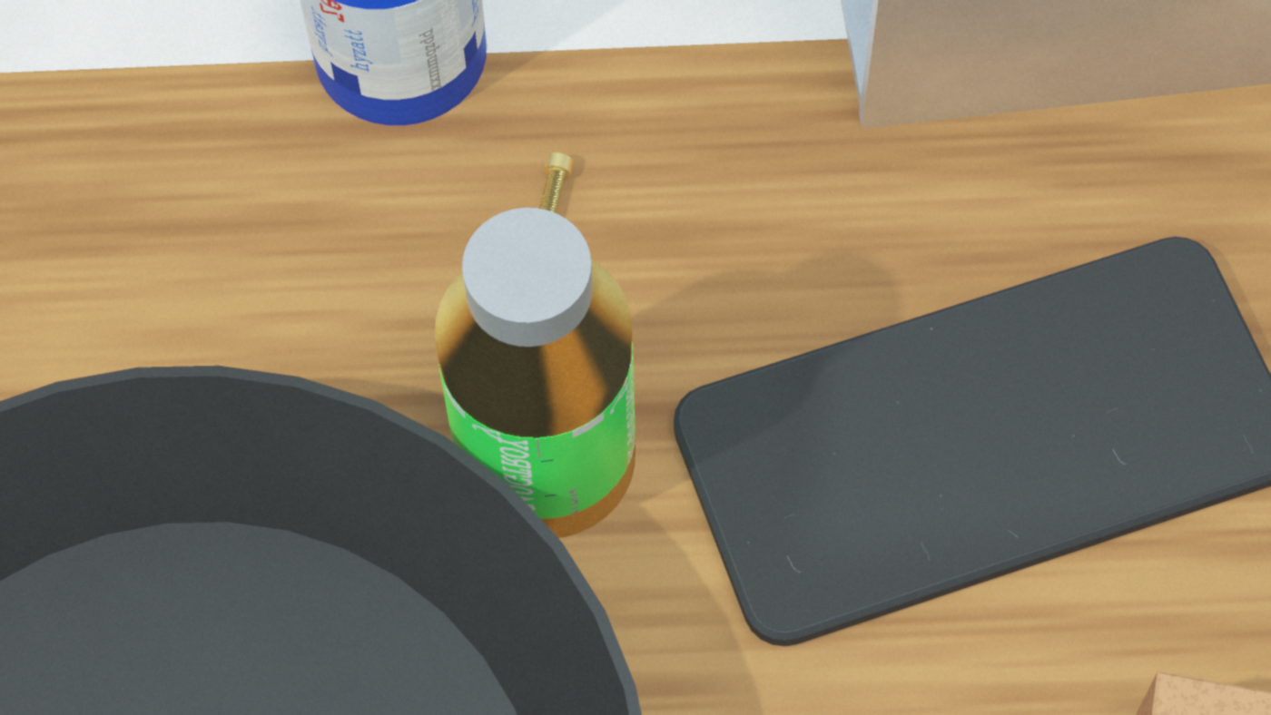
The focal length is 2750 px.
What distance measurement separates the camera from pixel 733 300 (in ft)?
2.50

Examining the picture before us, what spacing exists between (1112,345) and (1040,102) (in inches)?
3.16

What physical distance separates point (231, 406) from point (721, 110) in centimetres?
17.3

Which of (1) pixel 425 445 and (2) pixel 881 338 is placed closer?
(1) pixel 425 445

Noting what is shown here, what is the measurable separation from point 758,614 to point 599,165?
0.475ft

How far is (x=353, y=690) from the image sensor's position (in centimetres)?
71.1

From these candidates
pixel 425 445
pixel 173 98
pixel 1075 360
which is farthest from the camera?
pixel 173 98

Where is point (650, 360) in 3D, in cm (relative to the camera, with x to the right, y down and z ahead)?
(0.4, 0.1, 75.5)

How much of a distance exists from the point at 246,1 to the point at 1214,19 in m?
0.28

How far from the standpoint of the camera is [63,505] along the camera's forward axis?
72.1 centimetres

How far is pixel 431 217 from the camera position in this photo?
77.5 cm

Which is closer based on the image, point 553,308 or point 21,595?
point 553,308

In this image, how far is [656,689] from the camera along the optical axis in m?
0.71

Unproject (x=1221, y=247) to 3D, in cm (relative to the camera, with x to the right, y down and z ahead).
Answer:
(16.4, -3.1, 76.8)

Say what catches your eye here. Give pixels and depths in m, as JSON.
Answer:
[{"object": "phone", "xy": [979, 439], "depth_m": 0.735}]

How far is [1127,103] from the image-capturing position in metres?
0.79

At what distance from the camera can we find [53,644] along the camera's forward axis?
71.7 centimetres

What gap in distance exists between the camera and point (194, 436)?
2.347 feet
